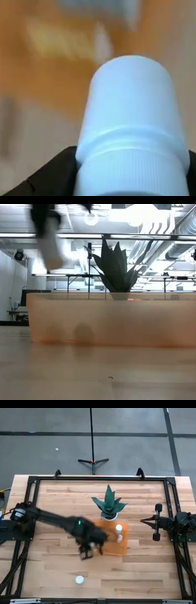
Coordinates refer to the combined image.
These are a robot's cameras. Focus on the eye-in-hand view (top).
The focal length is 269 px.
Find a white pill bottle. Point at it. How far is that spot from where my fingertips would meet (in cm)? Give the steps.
Where the fingertips would meet: at (132, 163), depth: about 11.0 cm
White pill bottle: at (130, 131), depth: about 8.5 cm
Forward = object depth - fingertip depth = 8.5 - 11.0 = -2.5 cm
Right of the fingertips: about -0.3 cm
Down from the fingertips: about -1.4 cm
Straight-line distance = sqrt(forward^2 + right^2 + down^2) = sqrt((-2.5)^2 + (-0.3)^2 + (-1.4)^2) = 2.9 cm
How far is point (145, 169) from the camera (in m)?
0.076
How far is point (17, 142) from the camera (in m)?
0.257
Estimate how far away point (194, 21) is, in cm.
22.1
